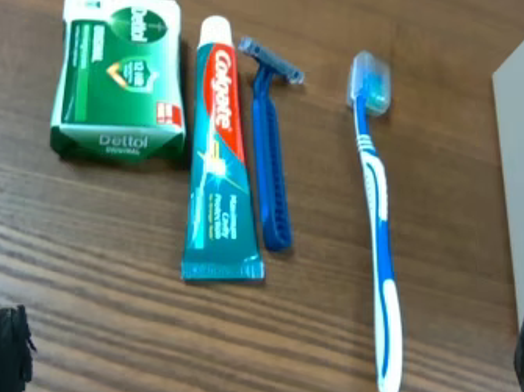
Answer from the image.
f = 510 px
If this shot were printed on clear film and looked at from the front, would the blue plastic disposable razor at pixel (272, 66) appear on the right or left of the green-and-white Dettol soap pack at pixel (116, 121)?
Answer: right
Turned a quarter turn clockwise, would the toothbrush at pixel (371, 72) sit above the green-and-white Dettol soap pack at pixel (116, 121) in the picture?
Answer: no
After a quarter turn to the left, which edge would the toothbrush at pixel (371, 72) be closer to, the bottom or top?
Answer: top
